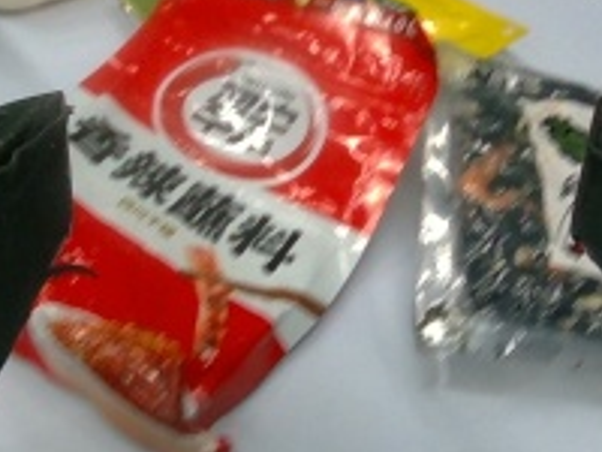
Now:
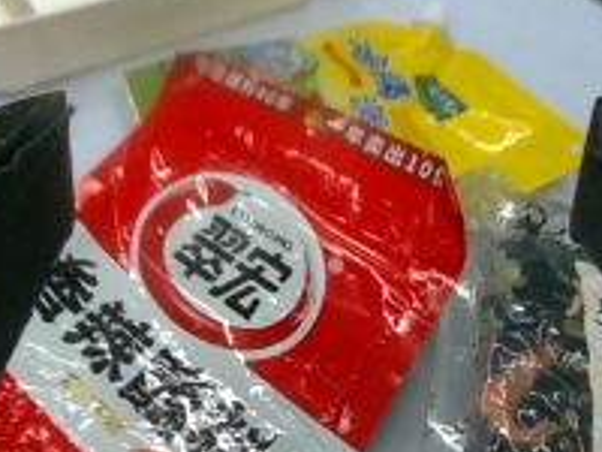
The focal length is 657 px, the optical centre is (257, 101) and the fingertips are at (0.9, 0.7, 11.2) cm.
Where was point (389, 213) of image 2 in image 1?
[375, 68]
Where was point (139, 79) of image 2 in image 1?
out of view
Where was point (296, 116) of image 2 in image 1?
[287, 0]
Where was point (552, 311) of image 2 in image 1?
[505, 127]
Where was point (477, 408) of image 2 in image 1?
[457, 187]
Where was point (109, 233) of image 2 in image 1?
[135, 103]
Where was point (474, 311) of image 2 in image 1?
[445, 129]
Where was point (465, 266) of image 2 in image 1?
[435, 100]
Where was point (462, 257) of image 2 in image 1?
[433, 94]
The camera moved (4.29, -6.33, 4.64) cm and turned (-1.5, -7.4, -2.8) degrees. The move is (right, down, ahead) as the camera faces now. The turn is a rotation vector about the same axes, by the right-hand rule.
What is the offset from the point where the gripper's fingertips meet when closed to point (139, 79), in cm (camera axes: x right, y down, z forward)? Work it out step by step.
In image 1: out of view, so can't triangulate
Depth by eye ≈ 33.4 cm
Right of the camera = (x − centre x) × depth ÷ focal length = (139 − 257) × 33.4 ÷ 657 = -6.0 cm
Down from the camera = (y − centre y) × depth ÷ focal length = (79 − 101) × 33.4 ÷ 657 = -1.1 cm
Offset = (right, down, depth) − fingertips = (-6.0, -1.1, 33.4) − (0.9, 0.7, 11.2) = (-6.9, -1.8, 22.2) cm
Between the fingers? no
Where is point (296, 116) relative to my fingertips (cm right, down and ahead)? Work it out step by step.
In image 1: (287, 0)
Lens distortion: small
Corrected for the turn = (287, 0) rotated by (1.5, 7.4, 2.8) degrees = (379, -16)
Parallax in y = -16 − 116 = -132 px
Pixels from centre = -16 − 101 = -117 px
Depth = (focal length × move down − pixels from centre × move ahead) ÷ parallax = (657 × (-6.33) − (-117) × 4.64) ÷ (-132) = (-4158.81 − (-542.88)) ÷ (-132) = -3615.93 ÷ (-132) = 27.4 cm
Right of the camera = (x − centre x) × depth ÷ focal length = (296 − 257) × 27.4 ÷ 657 = 1.6 cm
Down from the camera = (y − centre y) × depth ÷ focal length = (116 − 101) × 27.4 ÷ 657 = 0.6 cm
Offset = (right, down, depth) − fingertips = (1.6, 0.6, 27.4) − (0.9, 0.7, 11.2) = (0.7, -0.1, 16.2) cm
Between the fingers? no
